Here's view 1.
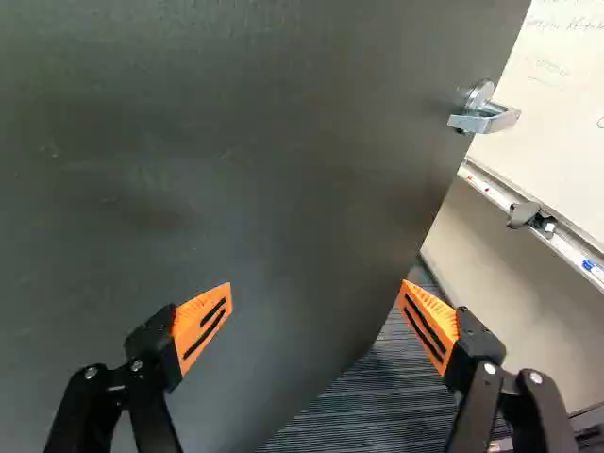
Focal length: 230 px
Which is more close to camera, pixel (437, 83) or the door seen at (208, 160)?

door seen at (208, 160)

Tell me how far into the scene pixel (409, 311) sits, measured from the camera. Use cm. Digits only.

16.6

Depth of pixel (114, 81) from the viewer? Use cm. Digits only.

12.7

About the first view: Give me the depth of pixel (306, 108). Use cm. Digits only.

20.9

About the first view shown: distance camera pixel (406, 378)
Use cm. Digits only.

94.5

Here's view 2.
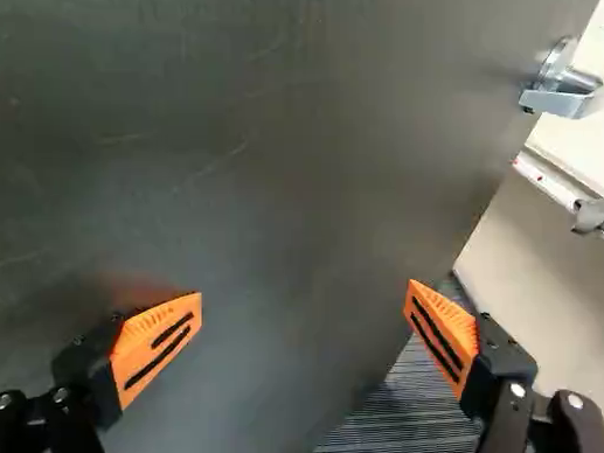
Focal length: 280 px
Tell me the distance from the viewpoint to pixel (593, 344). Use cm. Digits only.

81.4

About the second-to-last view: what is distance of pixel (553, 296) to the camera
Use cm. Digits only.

77.0

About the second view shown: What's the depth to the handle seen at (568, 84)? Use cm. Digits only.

30.7

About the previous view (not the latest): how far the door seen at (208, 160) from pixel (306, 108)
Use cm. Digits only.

10.1

